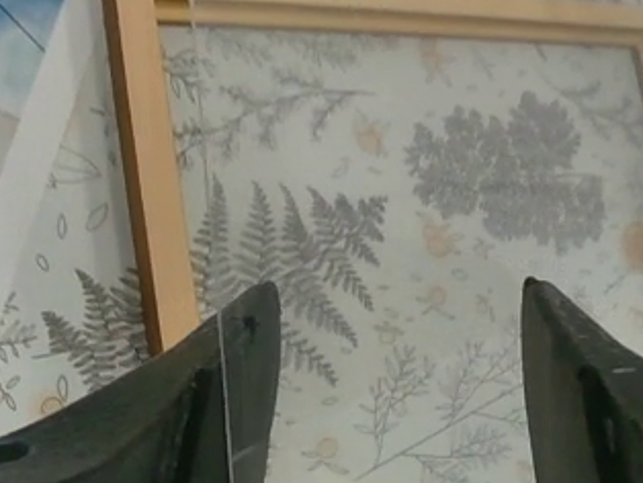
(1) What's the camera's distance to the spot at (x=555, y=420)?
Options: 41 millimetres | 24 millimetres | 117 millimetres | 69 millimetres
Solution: 117 millimetres
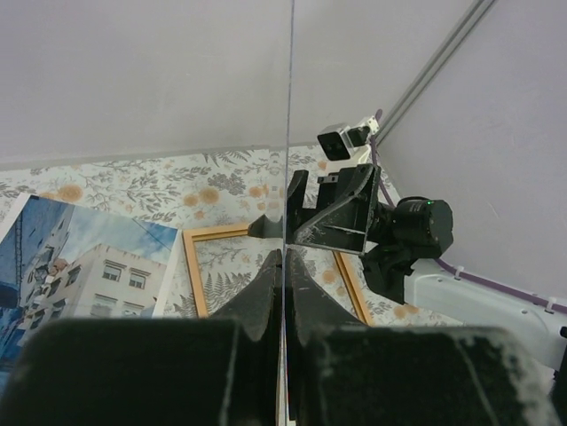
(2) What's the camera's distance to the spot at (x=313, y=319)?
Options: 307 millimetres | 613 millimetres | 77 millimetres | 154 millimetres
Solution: 77 millimetres
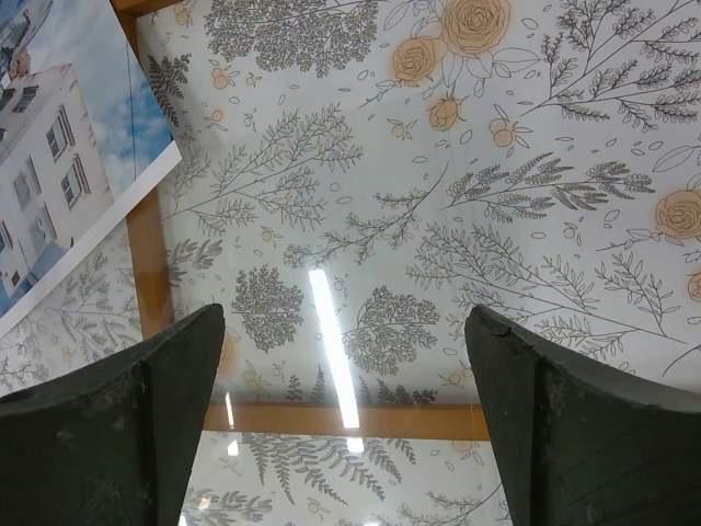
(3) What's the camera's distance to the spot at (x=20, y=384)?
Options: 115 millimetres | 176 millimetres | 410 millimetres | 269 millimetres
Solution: 410 millimetres
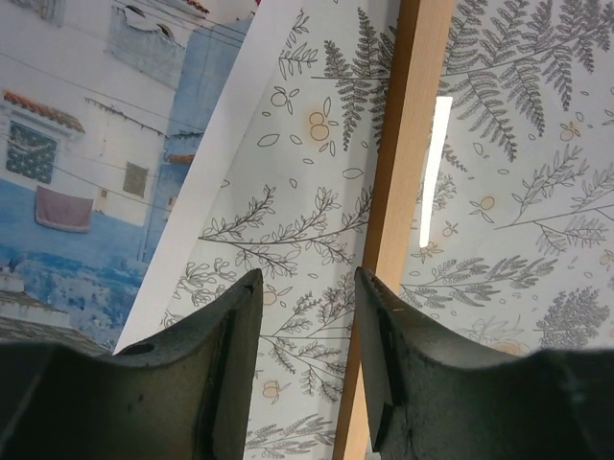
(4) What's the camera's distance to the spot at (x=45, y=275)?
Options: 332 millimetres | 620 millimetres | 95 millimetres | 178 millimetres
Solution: 178 millimetres
